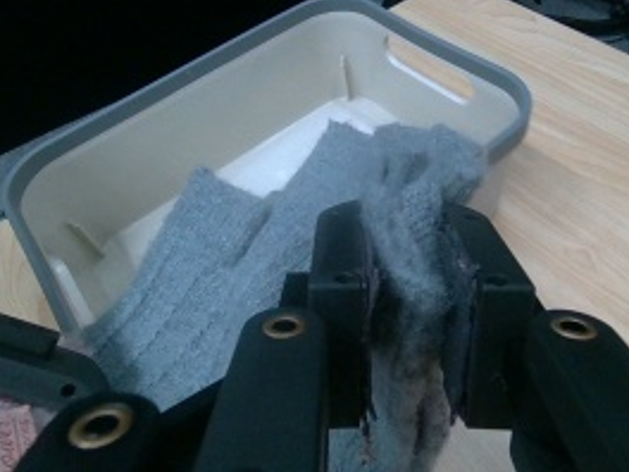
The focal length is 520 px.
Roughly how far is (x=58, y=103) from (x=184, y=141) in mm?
1077

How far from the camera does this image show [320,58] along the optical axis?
40.0 centimetres

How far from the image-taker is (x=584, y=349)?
61 millimetres

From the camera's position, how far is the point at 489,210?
325mm

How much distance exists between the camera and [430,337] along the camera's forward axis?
8.7cm

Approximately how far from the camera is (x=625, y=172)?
0.34 metres

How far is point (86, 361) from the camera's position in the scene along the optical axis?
0.13 metres

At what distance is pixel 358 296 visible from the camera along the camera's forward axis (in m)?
0.07

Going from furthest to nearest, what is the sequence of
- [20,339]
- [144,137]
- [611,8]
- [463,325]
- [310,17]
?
[611,8], [310,17], [144,137], [20,339], [463,325]

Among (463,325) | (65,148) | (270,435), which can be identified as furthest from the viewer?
(65,148)

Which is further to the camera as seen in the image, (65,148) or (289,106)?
(289,106)

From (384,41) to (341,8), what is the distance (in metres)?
0.04

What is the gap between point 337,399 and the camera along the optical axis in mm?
77

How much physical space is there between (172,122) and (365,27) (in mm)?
153

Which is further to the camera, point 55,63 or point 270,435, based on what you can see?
point 55,63

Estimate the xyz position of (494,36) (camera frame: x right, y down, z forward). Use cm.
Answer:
(16.3, -18.0, 45.5)

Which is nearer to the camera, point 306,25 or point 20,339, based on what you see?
point 20,339

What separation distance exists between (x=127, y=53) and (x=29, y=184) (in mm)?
1100

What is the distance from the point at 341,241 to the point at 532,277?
0.846ft

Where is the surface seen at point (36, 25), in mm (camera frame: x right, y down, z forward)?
(-599, -458, 1144)

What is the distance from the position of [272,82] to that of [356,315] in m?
0.34

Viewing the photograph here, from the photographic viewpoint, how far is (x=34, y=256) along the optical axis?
0.27m

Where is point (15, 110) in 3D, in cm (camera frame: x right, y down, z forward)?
(-69.2, -29.1, 123.5)
